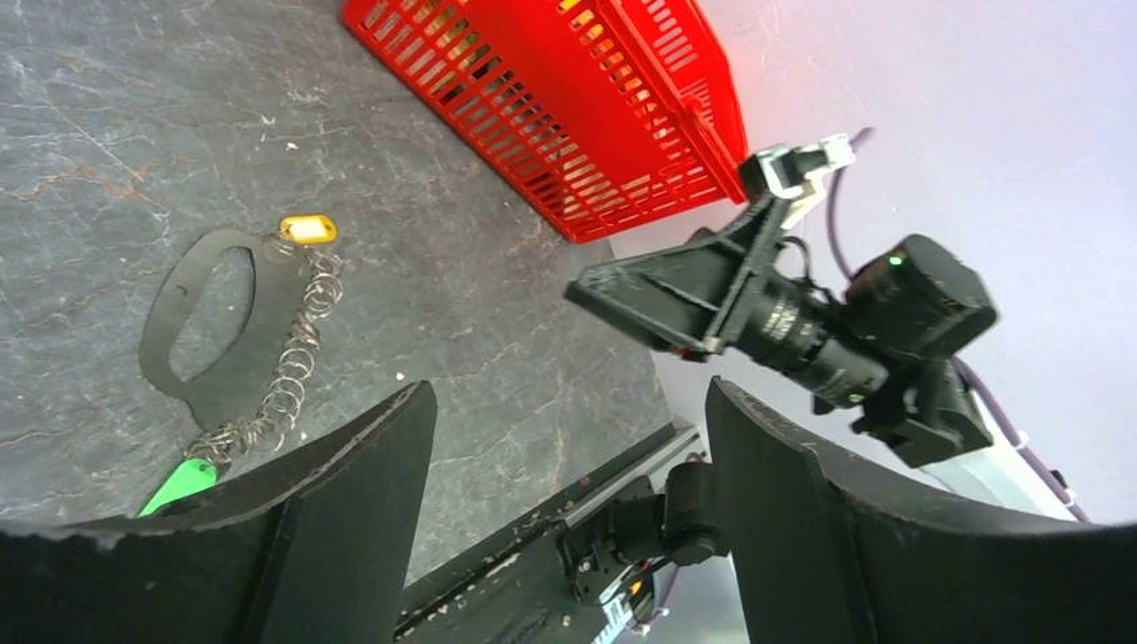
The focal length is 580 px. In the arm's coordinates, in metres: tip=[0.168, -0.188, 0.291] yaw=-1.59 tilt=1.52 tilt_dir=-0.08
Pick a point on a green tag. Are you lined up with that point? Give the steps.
Green tag: at (191, 470)
Where the gripper would land, going straight down: (134, 556)
Error right in the image ≈ 0.009 m
Error up in the image ≈ 0.048 m
Image right, in the arm's axes = (cos(yaw), sin(yaw)) = (cos(-1.59), sin(-1.59)) = (-0.019, -1.000)
Image up, in the arm's axes = (-sin(yaw), cos(yaw)) = (1.000, -0.019)
Move = error right * image right + error up * image up = 0.009 * (-0.019, -1.000) + 0.048 * (1.000, -0.019) = (0.048, -0.010) m
New position = tip + move = (0.168, -0.188) + (0.048, -0.010) = (0.216, -0.198) m
Length of the move = sqrt(0.048^2 + (-0.010)^2) = 0.049 m
Lined up (within 0.02 m)? 0.049 >= 0.02, so no
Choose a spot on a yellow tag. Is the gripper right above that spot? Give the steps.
Yellow tag: at (306, 228)
Where the gripper would land, going straight down: (134, 556)
Error right in the image ≈ 0.020 m
Error up in the image ≈ 0.241 m
Image right, in the arm's axes = (cos(yaw), sin(yaw)) = (cos(-1.59), sin(-1.59)) = (-0.019, -1.000)
Image up, in the arm's axes = (-sin(yaw), cos(yaw)) = (1.000, -0.019)
Move = error right * image right + error up * image up = 0.020 * (-0.019, -1.000) + 0.241 * (1.000, -0.019) = (0.241, -0.025) m
New position = tip + move = (0.168, -0.188) + (0.241, -0.025) = (0.409, -0.213) m
Length of the move = sqrt(0.241^2 + (-0.025)^2) = 0.242 m
Lined up (within 0.02 m)? 0.242 >= 0.02, so no
